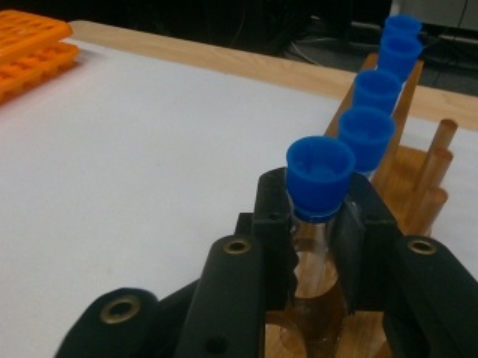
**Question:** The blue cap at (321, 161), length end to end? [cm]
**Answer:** about 2.2 centimetres

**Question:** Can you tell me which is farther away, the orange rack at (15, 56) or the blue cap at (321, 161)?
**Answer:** the orange rack

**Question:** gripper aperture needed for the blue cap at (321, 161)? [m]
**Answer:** about 0.015 metres

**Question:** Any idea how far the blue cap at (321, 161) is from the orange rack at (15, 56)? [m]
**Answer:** about 0.410 metres

